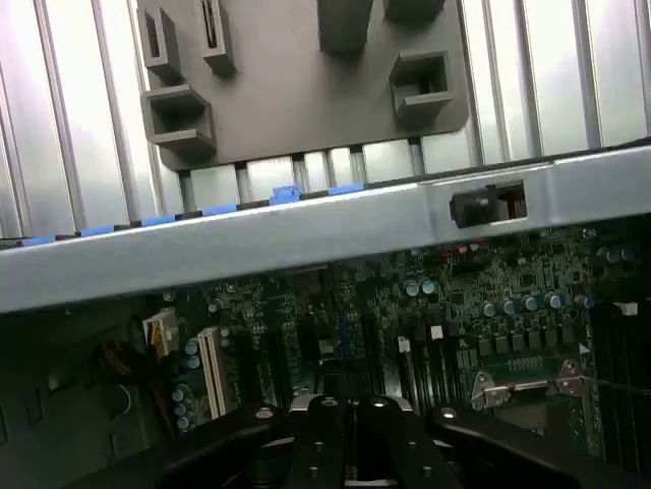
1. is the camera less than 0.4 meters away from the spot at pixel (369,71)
Yes
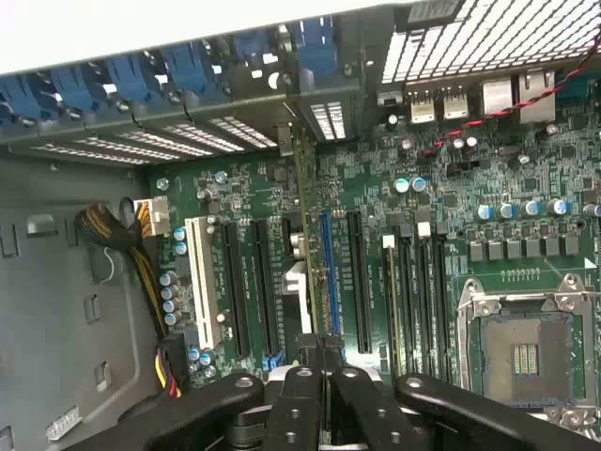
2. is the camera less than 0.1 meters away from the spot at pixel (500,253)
No
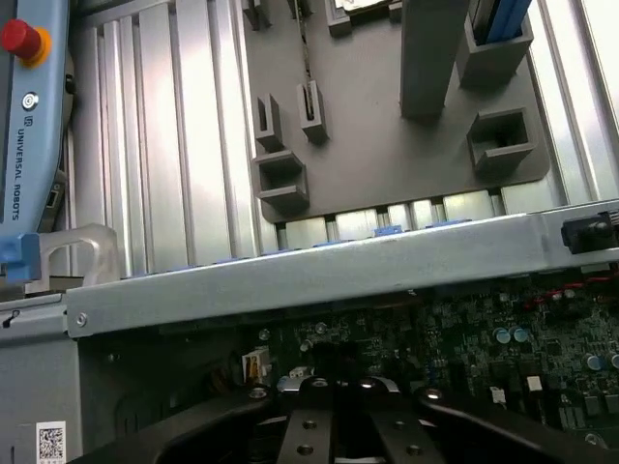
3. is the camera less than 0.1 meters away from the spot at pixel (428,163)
No
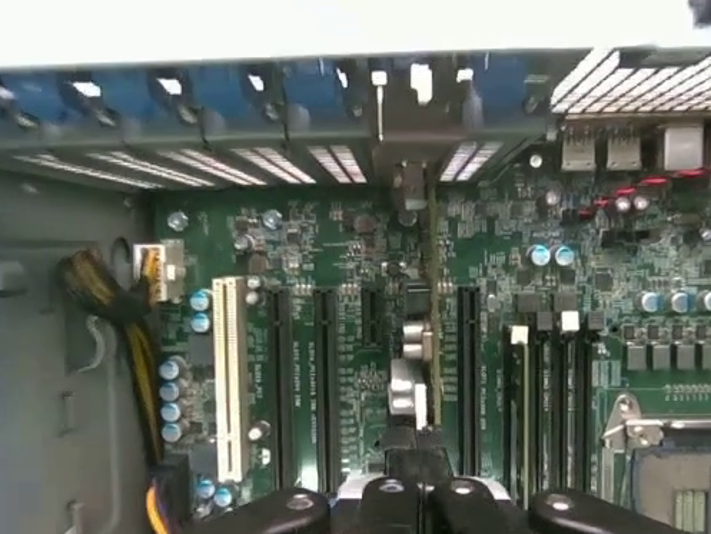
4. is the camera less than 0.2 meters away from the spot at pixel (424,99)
Yes
